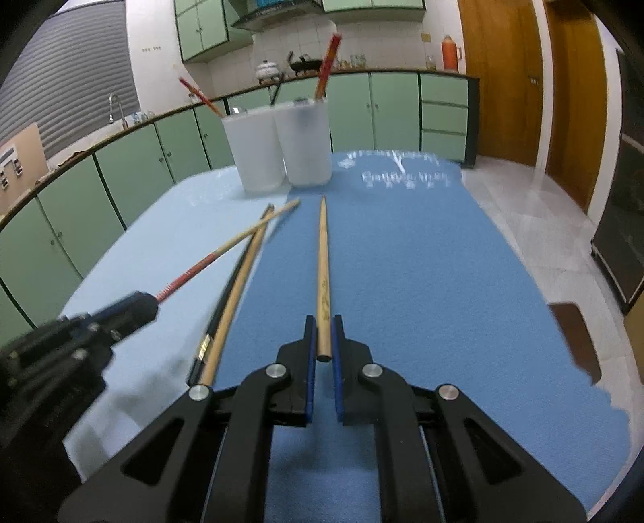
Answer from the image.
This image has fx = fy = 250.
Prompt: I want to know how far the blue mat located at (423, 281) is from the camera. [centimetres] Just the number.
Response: 18.0

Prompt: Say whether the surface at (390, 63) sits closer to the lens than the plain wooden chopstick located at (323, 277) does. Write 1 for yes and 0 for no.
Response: 0

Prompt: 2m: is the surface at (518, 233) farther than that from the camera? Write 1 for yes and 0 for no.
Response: 0

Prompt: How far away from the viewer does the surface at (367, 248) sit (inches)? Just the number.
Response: 8.6

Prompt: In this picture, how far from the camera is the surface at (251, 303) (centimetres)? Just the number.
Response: 18.6

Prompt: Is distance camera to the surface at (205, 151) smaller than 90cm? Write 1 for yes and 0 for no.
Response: 0

